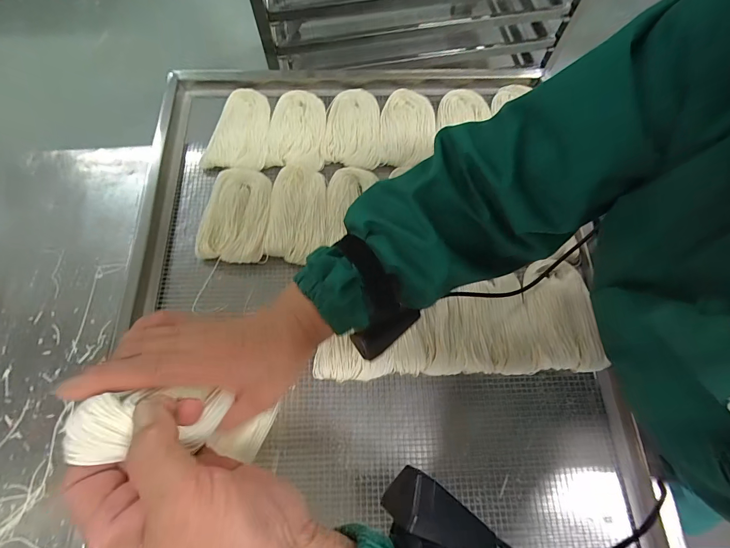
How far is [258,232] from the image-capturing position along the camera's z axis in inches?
18.54

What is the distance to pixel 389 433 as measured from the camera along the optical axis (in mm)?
412

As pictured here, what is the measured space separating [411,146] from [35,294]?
0.538 meters

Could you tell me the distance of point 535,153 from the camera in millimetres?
267

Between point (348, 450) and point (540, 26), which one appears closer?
point (348, 450)

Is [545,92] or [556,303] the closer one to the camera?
[545,92]

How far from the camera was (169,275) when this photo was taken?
47.1 cm

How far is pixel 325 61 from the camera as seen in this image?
110.1cm

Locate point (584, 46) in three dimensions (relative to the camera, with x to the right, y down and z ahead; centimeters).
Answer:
(116.2, -120.2, 190.6)

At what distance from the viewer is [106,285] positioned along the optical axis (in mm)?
466

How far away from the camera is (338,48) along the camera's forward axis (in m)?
1.024

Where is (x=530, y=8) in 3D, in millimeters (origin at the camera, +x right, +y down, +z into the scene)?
(470, -754, 1024)

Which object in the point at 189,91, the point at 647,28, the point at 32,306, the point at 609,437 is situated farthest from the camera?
the point at 189,91

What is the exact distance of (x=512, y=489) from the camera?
15.40 inches

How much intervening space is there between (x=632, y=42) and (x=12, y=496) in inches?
26.70

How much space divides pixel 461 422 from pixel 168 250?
43.6 cm

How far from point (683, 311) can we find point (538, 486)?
253mm

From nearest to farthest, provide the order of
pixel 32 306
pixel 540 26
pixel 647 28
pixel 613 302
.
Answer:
pixel 647 28 < pixel 613 302 < pixel 32 306 < pixel 540 26

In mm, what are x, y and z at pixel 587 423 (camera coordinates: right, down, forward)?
(252, 170, 410)

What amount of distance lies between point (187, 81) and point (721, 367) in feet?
2.252

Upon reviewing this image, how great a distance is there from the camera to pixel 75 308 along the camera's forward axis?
0.457 metres

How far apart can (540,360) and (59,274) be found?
613 mm

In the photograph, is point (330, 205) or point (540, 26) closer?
point (330, 205)
